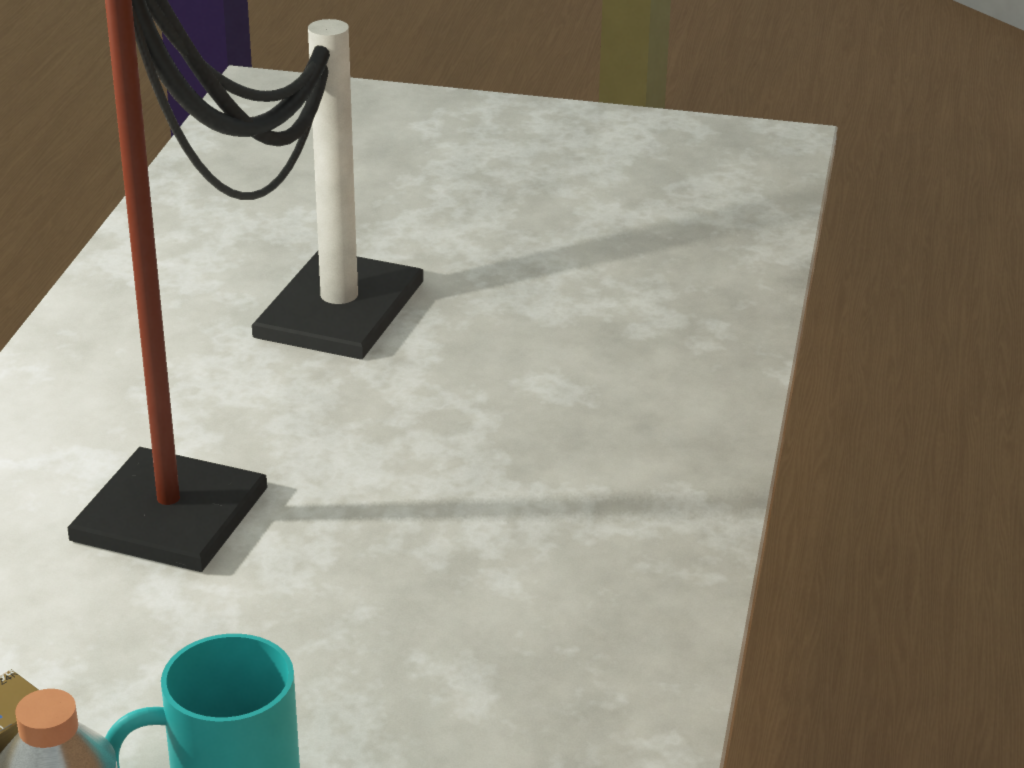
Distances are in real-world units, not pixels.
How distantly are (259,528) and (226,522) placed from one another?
0.027 m

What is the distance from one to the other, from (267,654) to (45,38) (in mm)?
3261

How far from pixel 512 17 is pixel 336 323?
2804 mm

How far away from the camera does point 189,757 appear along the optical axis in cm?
108.9

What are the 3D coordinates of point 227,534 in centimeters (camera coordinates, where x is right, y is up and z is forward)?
(-19.0, -10.1, 136.3)

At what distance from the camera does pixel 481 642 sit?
4.206 ft

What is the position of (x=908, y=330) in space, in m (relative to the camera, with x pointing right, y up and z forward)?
(0.630, 0.085, 3.240)

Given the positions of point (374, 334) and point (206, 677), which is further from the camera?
point (374, 334)

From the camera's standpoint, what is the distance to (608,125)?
1905mm

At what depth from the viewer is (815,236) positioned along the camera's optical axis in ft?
5.673

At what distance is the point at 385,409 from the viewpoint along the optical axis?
150.1cm

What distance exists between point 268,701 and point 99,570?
243 mm

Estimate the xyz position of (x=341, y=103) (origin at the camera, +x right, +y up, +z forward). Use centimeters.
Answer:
(-12.6, 20.7, 150.8)

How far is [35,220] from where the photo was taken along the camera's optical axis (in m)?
3.515

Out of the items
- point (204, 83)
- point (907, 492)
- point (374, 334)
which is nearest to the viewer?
point (204, 83)

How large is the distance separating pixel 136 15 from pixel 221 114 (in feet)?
0.458

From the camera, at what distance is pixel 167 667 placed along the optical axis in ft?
3.618

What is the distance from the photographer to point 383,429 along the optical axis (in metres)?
1.480

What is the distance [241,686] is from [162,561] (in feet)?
0.720

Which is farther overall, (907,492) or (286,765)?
(907,492)

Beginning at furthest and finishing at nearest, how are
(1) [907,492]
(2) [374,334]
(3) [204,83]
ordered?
1. (1) [907,492]
2. (2) [374,334]
3. (3) [204,83]

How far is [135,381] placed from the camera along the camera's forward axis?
60.22 inches

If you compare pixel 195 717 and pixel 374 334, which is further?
pixel 374 334
